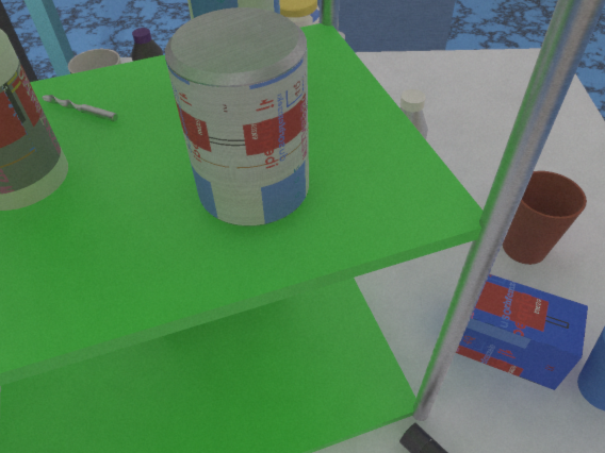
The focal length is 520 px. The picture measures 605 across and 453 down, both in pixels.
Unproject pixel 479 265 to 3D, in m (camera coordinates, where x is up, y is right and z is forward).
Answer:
(-0.026, 0.116, 0.342)

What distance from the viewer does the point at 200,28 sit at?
0.894ft

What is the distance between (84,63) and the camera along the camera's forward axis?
0.845m

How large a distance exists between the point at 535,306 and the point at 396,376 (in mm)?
163

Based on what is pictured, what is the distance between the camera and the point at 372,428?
536 mm

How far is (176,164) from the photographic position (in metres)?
0.366

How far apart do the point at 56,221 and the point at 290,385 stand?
1.068 ft

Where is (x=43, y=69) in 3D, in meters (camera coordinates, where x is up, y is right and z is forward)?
(0.706, -1.166, 2.292)

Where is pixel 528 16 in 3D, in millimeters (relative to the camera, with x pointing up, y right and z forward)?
(1011, 1086, 2501)

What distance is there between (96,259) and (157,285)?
0.045m

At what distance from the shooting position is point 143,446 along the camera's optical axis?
0.523 m

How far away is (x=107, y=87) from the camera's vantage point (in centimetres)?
43.2

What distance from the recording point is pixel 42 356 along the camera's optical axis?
0.883 ft

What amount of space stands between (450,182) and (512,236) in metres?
0.354

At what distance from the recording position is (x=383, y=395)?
0.555 meters

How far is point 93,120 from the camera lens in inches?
15.82

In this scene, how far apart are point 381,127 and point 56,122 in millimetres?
253
